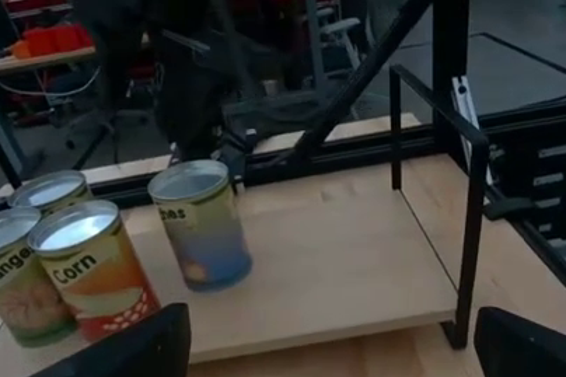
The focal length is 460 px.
Hit the blue-lidded can near (189, 189) sideways toward the nearest side edge of the frame. Which way is that, left or right?
=> left
If the arm adds an item to the left end of the row formed by the blue-lidded can near (189, 189) and the orange can near (80, 241), which one does it go next to, the orange can near (80, 241) or the blue-lidded can near (189, 189)?
=> the orange can
